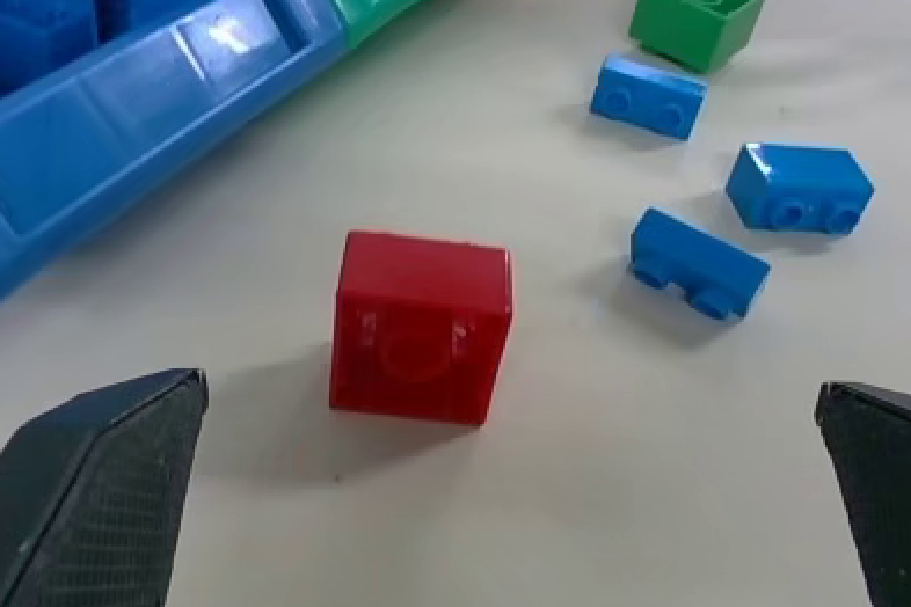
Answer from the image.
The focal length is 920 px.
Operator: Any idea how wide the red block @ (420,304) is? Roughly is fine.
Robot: 3 cm
